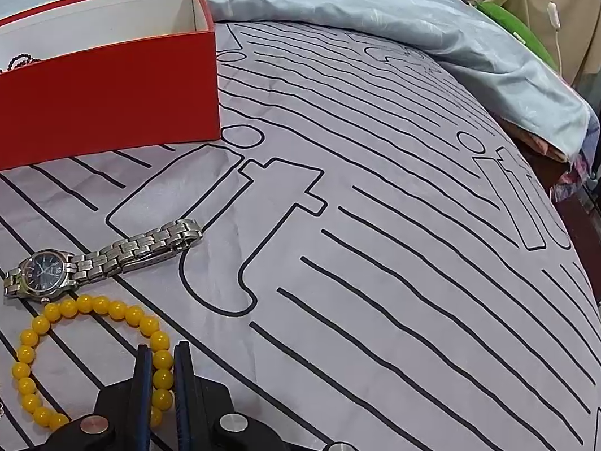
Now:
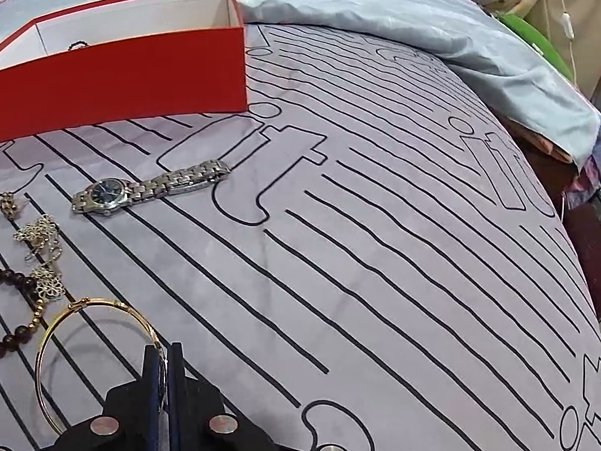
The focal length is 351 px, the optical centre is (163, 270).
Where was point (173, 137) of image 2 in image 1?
[127, 183]
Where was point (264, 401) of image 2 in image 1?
out of view
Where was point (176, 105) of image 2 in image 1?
[132, 136]
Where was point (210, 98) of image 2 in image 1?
[174, 124]
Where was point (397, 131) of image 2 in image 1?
[405, 157]
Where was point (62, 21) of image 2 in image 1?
[5, 32]
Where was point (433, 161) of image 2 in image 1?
[448, 196]
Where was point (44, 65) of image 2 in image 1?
out of view
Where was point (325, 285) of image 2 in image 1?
[330, 396]
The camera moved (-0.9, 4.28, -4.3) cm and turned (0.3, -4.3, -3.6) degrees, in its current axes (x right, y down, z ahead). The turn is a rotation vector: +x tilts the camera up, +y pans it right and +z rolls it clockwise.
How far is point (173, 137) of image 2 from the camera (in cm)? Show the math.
In image 1: (127, 183)
Lens distortion: too large to triangulate
Estimated depth: about 21.9 cm
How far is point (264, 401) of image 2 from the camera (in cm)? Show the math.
In image 1: out of view, so can't triangulate
Estimated depth: about 12.7 cm
